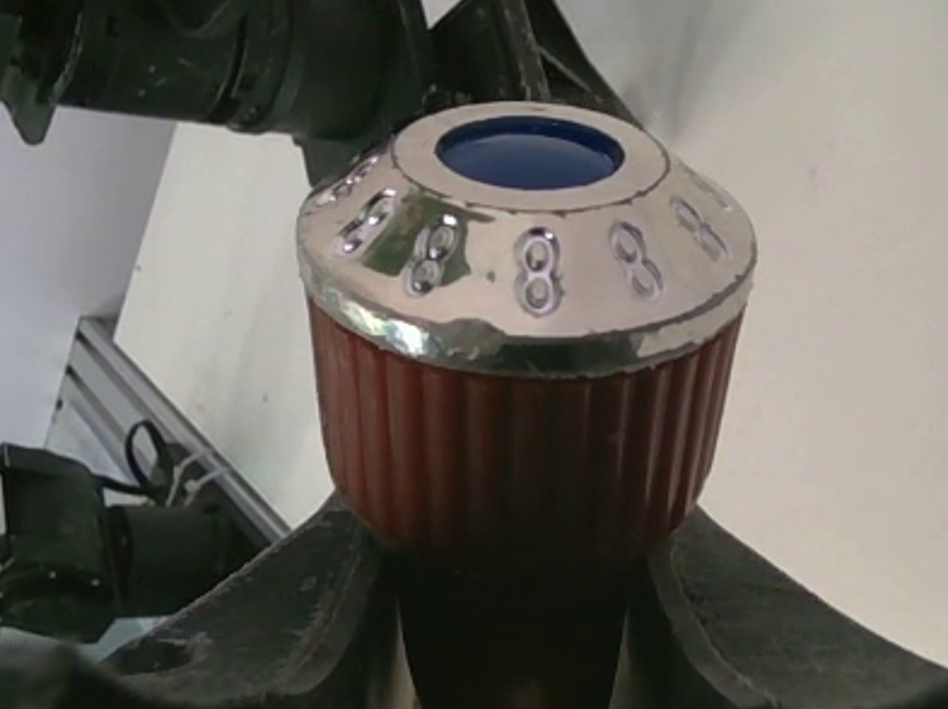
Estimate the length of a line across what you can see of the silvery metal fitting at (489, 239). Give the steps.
Actual size ≈ 4.1 cm
Edges: (297, 239), (753, 239)
Size in the image = 753 − 297 = 456 px
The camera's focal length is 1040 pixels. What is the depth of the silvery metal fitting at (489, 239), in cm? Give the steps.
Distance = focal length × actual size ÷ size in the image = 1040 × 4.1 ÷ 456 = 9.4 cm
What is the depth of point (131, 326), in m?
0.757
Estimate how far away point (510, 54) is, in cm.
33.4
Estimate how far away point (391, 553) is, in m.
0.101
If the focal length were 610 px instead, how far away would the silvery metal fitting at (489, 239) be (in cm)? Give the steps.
Distance = focal length × actual size ÷ size in the image = 610 × 4.1 ÷ 456 = 5.5 cm
